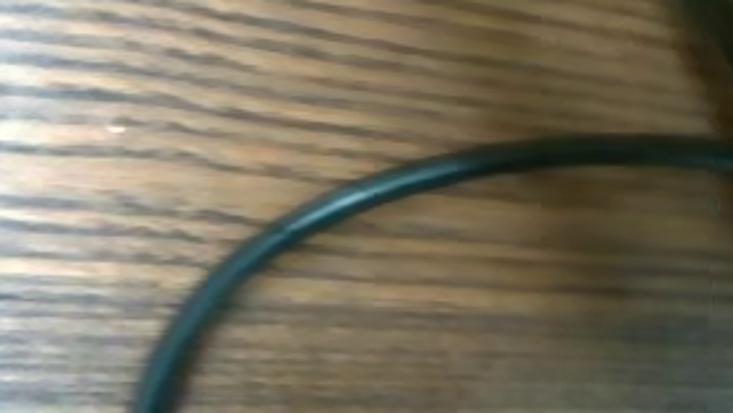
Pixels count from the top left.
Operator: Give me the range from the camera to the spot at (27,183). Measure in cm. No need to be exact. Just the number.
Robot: 10
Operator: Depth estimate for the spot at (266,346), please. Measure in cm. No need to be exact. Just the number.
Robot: 11
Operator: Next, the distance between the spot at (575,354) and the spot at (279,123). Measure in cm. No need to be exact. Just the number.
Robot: 5
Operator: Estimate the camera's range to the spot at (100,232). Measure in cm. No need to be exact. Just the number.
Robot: 11
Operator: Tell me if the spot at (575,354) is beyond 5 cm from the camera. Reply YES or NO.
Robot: YES
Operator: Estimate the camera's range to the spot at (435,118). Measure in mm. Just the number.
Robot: 107
